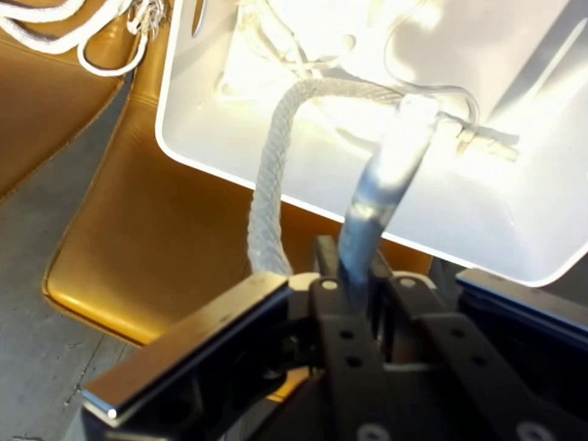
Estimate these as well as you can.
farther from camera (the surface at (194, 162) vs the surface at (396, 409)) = surface at (194, 162)
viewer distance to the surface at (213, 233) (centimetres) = 47
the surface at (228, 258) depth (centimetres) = 46
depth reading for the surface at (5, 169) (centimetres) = 39
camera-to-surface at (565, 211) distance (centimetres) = 43
